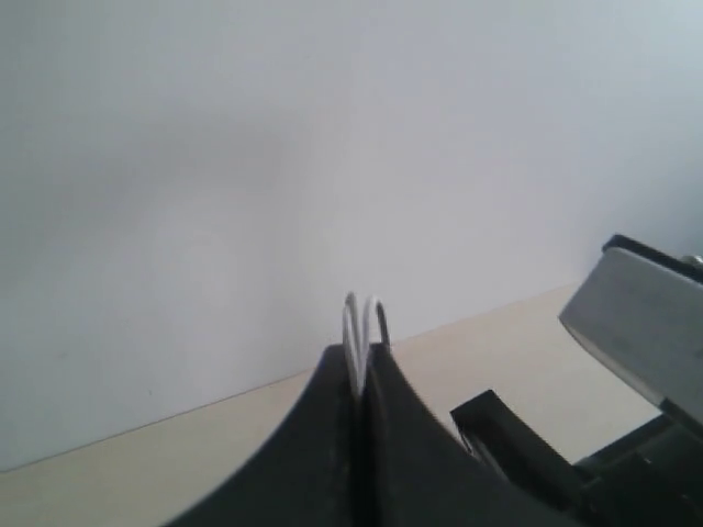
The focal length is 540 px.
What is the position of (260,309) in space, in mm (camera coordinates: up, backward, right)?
(-85, -652, -107)

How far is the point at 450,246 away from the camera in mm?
770

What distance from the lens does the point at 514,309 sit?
931 millimetres

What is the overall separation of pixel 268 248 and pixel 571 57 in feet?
1.56

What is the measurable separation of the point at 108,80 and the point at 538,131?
54.8cm

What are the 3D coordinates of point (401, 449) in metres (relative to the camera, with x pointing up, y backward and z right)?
(-0.029, -0.075, 0.007)

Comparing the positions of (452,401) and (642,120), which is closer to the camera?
(452,401)

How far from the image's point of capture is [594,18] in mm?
715

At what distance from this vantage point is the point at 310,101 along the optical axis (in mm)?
569

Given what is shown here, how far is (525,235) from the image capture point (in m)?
0.84

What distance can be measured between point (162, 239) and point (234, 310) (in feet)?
0.42

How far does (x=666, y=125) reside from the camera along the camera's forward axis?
893 mm

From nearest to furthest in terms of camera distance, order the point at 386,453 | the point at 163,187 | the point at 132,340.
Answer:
the point at 386,453 < the point at 163,187 < the point at 132,340

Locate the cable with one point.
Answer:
[365,318]

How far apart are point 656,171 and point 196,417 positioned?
835mm

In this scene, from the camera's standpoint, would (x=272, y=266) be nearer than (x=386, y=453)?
No

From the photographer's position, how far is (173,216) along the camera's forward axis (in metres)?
0.55

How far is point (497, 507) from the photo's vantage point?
2.38 inches
